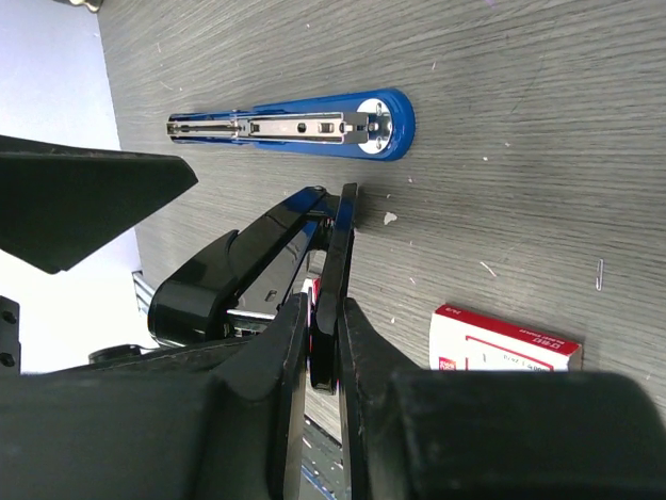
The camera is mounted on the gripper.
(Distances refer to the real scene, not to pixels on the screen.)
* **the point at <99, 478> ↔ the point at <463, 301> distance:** 7.9 inches
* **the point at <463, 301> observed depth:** 8.3 inches
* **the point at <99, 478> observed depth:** 1.1 inches
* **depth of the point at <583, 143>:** 6.1 inches
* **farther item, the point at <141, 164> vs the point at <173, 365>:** The point at <141, 164>
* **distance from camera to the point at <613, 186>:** 5.9 inches
